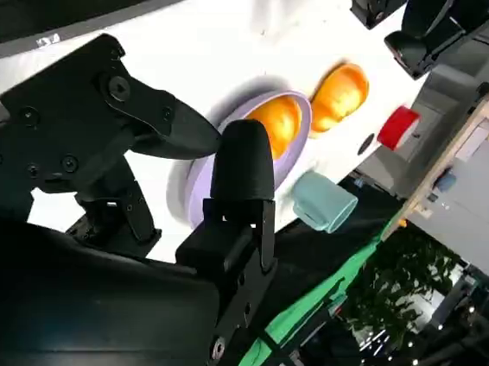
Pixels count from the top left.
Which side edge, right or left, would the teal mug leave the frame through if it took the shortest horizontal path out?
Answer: right
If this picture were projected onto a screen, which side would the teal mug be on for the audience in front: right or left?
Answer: right
